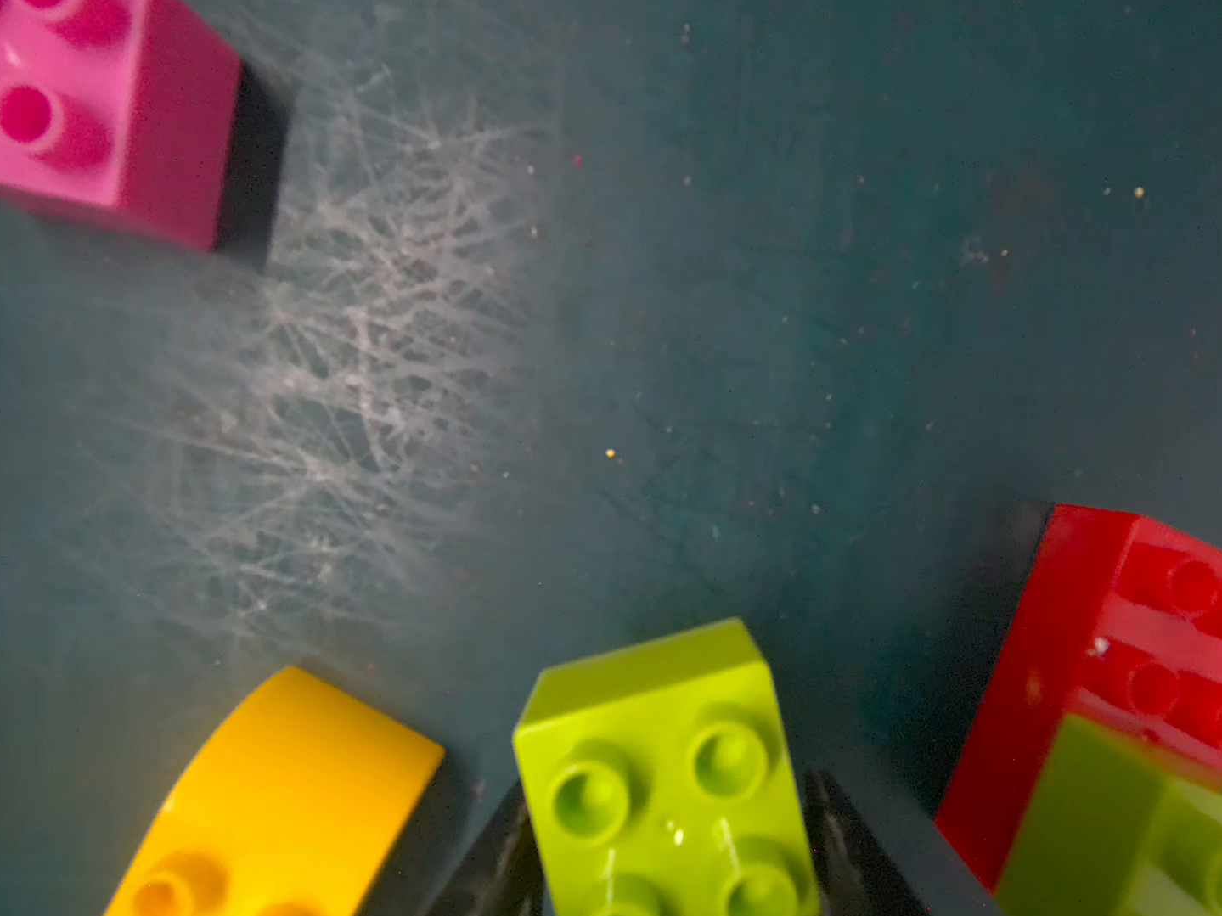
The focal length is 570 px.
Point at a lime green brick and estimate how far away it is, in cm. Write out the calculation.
Pixel: (662, 833)
Endpoints: (539, 841), (794, 775)
Apparent size = √((794 - 539)² + (841 - 775)²) = 263 px
Physical size ≈ 3.3 cm
Distance from the camera = focal length × physical size / apparent size = 570 × 3.3 / 263 = 7.2 cm
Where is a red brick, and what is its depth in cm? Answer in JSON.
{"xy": [1110, 636], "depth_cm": 9.5}
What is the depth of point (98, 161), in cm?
8.2
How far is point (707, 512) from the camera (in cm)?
10.8
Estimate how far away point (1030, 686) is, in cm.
10.2
